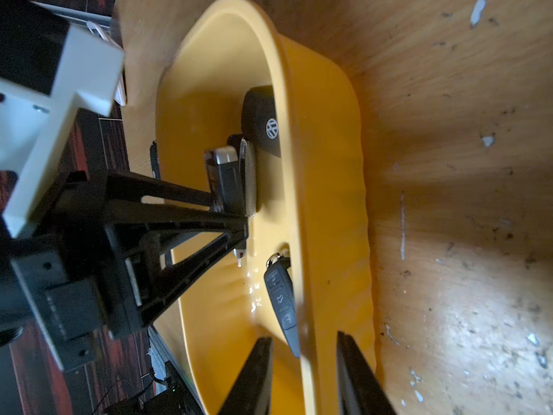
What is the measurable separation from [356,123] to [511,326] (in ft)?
0.339

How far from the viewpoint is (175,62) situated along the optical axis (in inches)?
6.45

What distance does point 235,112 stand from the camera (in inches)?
8.25

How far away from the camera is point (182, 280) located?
15.3 cm

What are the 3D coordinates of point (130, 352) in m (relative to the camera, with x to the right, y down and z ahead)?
(-0.406, 0.378, 0.764)

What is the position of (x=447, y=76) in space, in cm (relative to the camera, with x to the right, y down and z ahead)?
(7.0, -5.0, 9.9)

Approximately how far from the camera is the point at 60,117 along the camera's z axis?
0.382ft

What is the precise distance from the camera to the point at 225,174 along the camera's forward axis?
16.8 cm

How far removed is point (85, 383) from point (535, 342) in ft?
3.050

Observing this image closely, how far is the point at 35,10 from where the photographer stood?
0.353 ft

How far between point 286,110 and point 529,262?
4.00 inches

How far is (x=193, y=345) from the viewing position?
0.776 ft

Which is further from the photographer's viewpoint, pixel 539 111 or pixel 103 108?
pixel 103 108

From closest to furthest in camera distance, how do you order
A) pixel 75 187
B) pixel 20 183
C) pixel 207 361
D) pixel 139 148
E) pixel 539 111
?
pixel 539 111 → pixel 20 183 → pixel 75 187 → pixel 207 361 → pixel 139 148

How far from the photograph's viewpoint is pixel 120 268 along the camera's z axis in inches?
5.07

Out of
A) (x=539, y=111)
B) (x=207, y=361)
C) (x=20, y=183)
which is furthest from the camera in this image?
(x=207, y=361)

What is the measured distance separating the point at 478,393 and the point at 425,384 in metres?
0.024

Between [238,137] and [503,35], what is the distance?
0.532 ft

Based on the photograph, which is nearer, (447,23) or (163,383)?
(447,23)

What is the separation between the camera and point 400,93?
0.377ft

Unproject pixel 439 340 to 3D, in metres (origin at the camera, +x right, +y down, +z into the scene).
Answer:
(0.078, 0.059, 0.117)

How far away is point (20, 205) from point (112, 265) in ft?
0.130

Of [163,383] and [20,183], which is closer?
[20,183]
